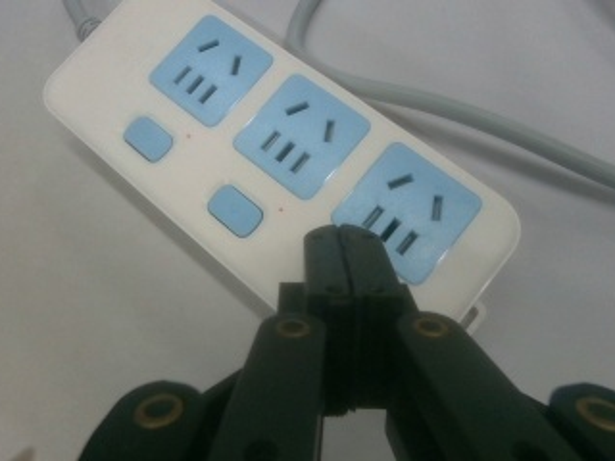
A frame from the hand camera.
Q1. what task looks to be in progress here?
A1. Possibly reaching for or pressing on the power strip.

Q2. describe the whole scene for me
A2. A white power strip with light blue socket panels and blue switches lies diagonally on a pale surface. A grey cable curves around behind it to the right. The dark gripper comes in from the bottom, with its closed fingertips over the strip's lower edge.

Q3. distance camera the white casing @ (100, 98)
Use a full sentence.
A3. The white casing @ (100, 98) lies at roughly 14.9 centimetres from the camera.

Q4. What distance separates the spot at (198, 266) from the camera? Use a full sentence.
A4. The spot at (198, 266) has a depth from the camera of 16.1 centimetres.

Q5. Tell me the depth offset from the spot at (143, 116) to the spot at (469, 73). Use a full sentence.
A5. The camera's distance to the spot at (469, 73) is greater than its distance to the spot at (143, 116) by 2.3 centimetres.

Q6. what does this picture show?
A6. A black gripper over a white and blue power strip on a plain light surface.

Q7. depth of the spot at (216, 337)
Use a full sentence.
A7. The range from the camera to the spot at (216, 337) is 15.5 centimetres.

